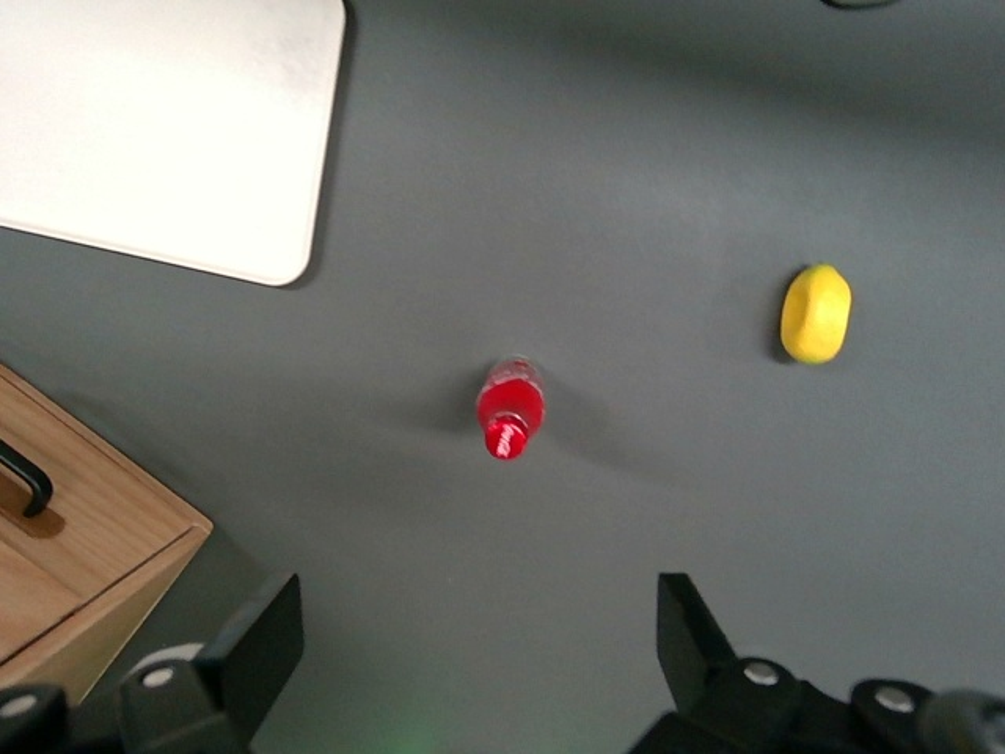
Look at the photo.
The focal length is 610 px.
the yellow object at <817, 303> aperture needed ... 0.054 metres
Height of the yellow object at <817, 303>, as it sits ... 0.054 metres
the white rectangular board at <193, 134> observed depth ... 0.546 metres
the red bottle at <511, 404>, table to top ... 0.193 metres
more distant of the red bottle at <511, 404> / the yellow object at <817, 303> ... the yellow object
